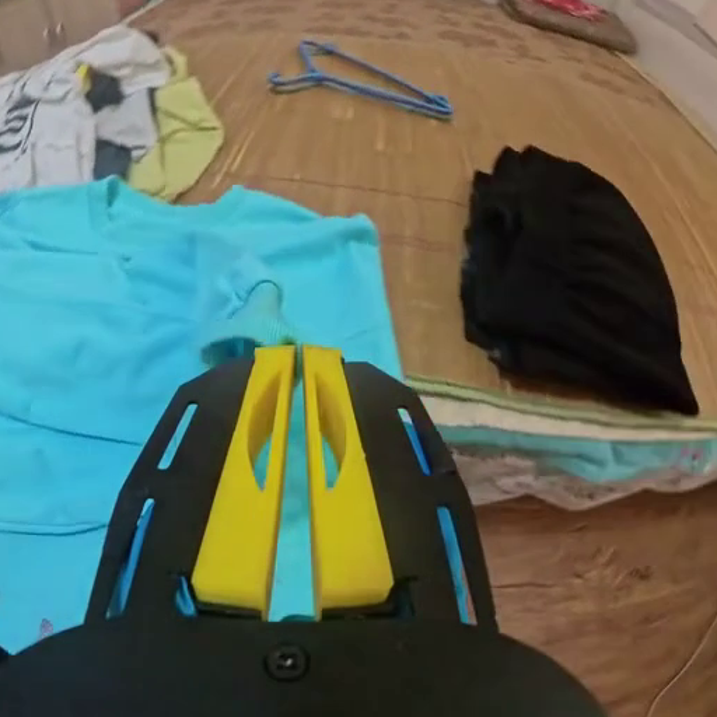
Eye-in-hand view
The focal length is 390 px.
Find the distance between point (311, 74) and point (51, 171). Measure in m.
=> 0.49 metres.
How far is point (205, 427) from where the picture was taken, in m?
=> 0.08 metres.
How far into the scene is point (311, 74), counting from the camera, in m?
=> 0.62 metres.
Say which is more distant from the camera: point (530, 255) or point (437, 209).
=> Point (437, 209).
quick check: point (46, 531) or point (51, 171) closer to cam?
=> Point (46, 531).
